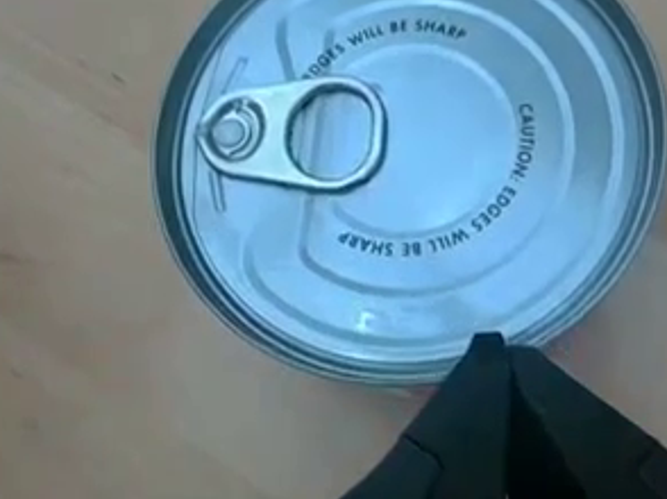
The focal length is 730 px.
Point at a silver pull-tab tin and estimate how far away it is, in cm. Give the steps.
Pixel: (409, 144)
Endpoints: (163, 229), (653, 62)
Span in the image = √((653 - 163)² + (229 - 62)²) = 518 px
Real span ≈ 8.5 cm
Distance from the camera = focal length × real span / span in the image = 730 × 8.5 / 518 = 12.0 cm
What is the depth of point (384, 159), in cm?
12.1
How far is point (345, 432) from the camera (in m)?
0.14
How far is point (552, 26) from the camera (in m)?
0.12
